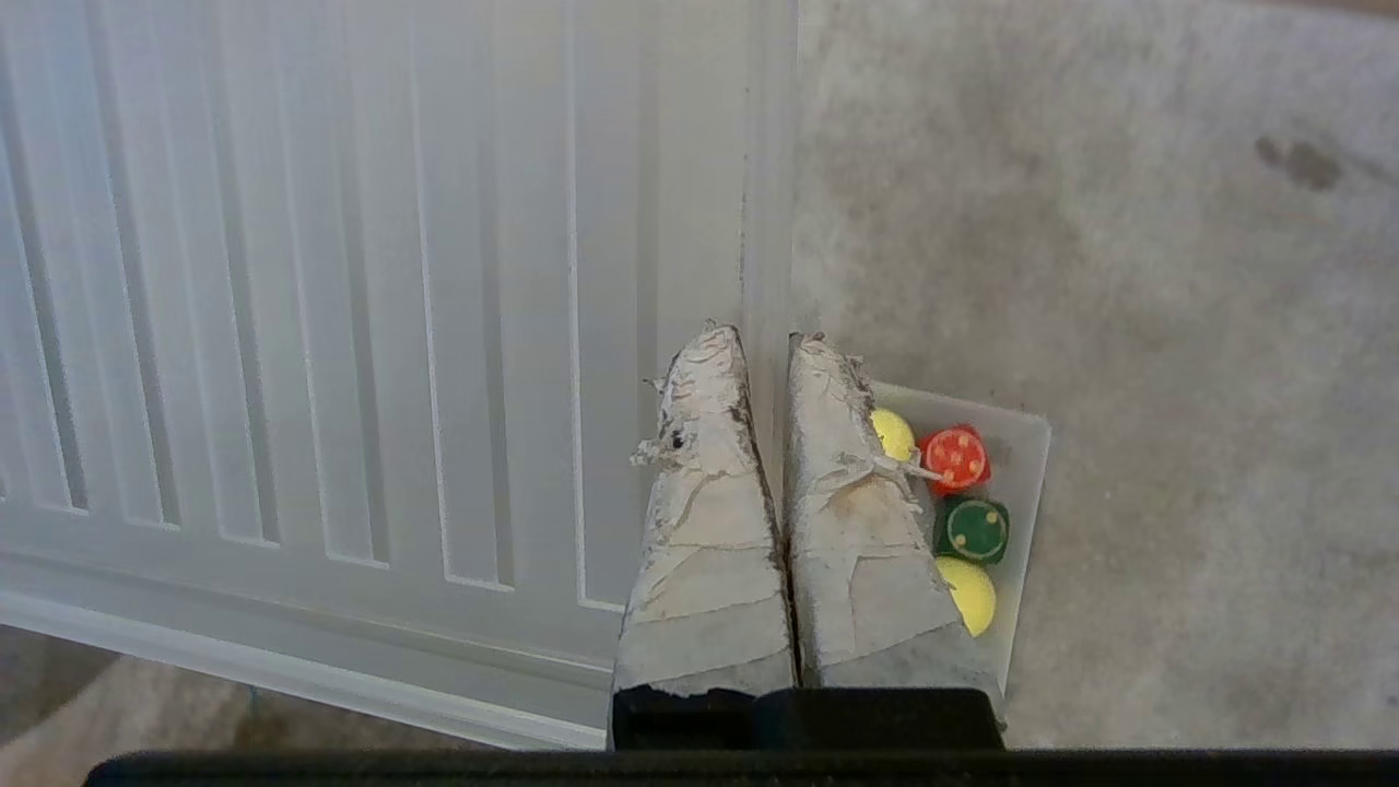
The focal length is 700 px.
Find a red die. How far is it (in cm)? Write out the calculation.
Location: (955, 457)
Endpoints: (943, 429), (965, 490)
Size in pixels = √((965 − 943)² + (490 − 429)²) = 65 px
Real size ≈ 5.2 cm
Distance = focal length × real size / size in pixels = 700 × 5.2 / 65 = 56.0 cm
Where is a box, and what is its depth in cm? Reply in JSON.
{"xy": [1033, 437], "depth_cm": 55.2}
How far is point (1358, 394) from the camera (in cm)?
59.0
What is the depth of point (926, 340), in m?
0.654
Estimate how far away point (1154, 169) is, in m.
0.651
